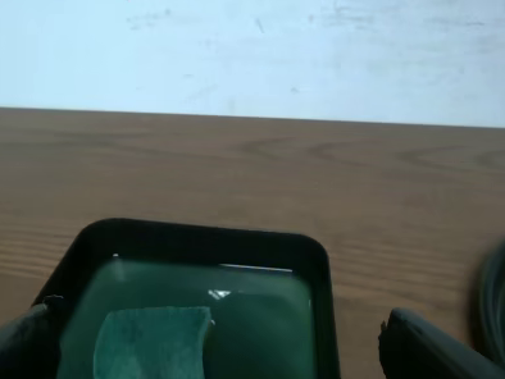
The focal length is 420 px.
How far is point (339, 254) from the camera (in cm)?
35.9
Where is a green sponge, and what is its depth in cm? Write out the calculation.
Location: (148, 359)
Edge pixels: (94, 359), (201, 359)
Apparent size = 201 - 94 = 107 px
True size ≈ 6.2 cm
Depth = focal length × true size / apparent size = 420 × 6.2 / 107 = 24.3 cm
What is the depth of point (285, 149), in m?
0.523
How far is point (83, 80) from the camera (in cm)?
60.2
